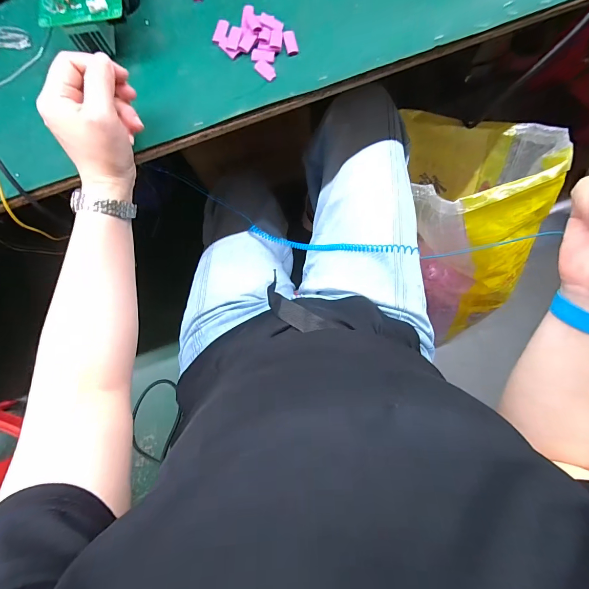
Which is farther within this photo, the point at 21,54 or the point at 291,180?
the point at 291,180

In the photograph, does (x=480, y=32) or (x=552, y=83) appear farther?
(x=552, y=83)

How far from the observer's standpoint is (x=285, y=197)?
945 mm

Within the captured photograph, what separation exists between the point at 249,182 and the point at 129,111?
630mm

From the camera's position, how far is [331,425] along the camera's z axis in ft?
0.606

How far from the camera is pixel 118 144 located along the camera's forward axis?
0.918 feet

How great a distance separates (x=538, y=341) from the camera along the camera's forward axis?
11.43 inches

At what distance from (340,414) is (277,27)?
39.6cm

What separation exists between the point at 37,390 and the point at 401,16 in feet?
1.713

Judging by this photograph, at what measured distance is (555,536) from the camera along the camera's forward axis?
0.151 m

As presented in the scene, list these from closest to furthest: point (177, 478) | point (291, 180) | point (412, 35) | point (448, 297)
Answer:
point (177, 478) → point (412, 35) → point (448, 297) → point (291, 180)

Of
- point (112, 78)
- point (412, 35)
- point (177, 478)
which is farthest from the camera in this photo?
point (412, 35)

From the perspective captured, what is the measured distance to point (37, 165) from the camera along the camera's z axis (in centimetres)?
34.8

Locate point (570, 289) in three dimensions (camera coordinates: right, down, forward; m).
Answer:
(0.218, -0.004, 0.249)

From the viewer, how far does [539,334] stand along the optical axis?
11.42 inches

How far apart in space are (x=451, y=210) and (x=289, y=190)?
1.824 feet

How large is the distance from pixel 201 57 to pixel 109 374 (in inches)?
13.69

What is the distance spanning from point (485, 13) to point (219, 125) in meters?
0.313

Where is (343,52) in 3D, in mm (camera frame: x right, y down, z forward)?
(53, -262, 342)

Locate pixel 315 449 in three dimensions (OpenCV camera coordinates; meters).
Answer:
(0.011, 0.084, 0.171)

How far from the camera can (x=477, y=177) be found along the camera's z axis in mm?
650

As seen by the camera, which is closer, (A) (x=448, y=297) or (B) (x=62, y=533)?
(B) (x=62, y=533)

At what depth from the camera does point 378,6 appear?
0.351 meters
